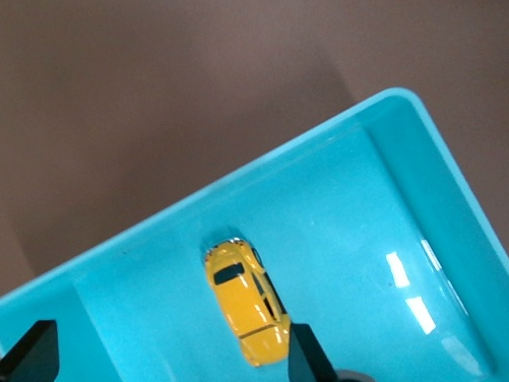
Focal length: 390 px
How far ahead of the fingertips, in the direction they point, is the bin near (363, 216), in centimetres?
I'd say 15.0 cm.

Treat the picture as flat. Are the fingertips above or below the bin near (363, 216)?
The fingertips appear below the bin near (363, 216) in the picture.

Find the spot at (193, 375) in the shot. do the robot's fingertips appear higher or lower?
The robot's fingertips are higher in the shot.

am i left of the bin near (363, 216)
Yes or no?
Yes

